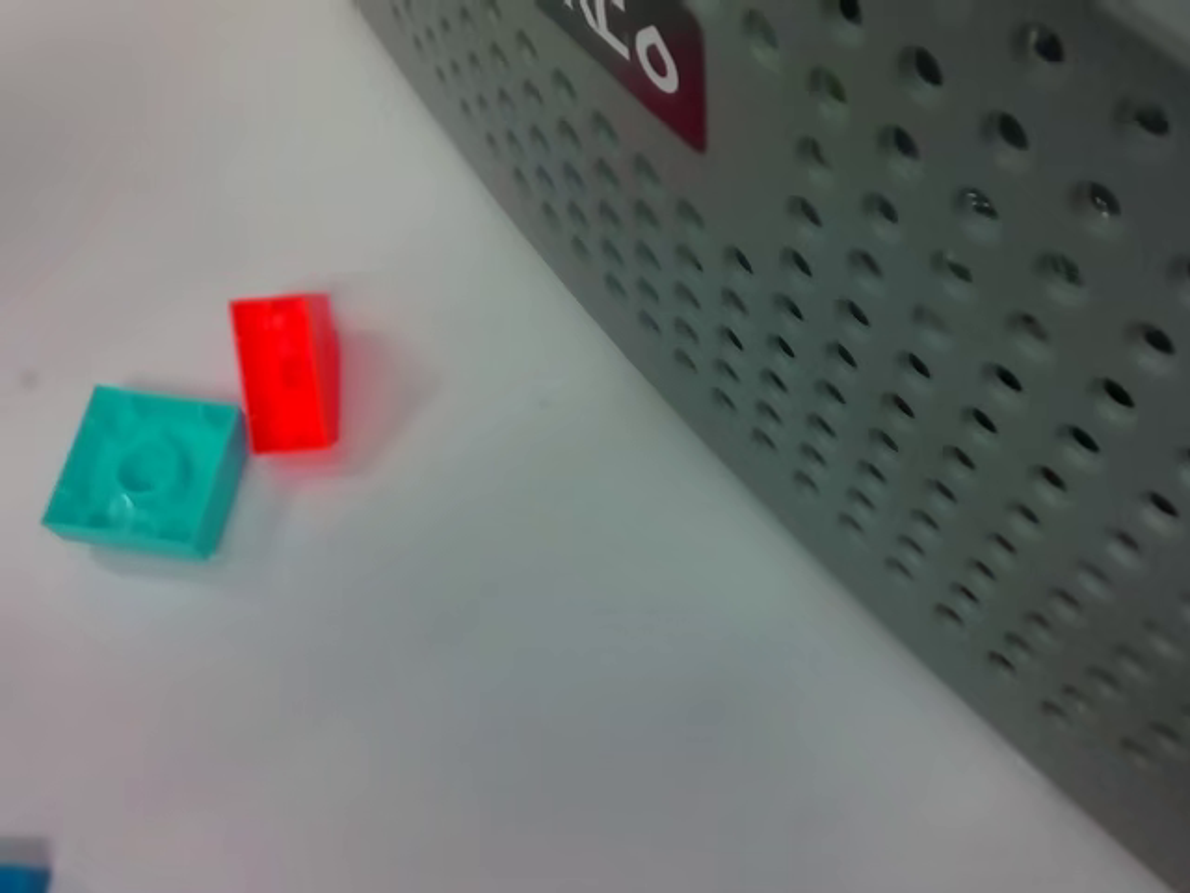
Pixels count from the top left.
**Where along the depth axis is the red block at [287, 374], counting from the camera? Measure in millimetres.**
227 mm

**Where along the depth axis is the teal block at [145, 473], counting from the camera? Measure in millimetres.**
226 mm

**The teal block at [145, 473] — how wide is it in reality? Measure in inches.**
1.3 in

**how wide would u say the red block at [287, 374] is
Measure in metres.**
0.021 m

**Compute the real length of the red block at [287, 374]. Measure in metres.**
0.032 m

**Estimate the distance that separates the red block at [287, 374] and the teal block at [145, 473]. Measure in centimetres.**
3.4 cm

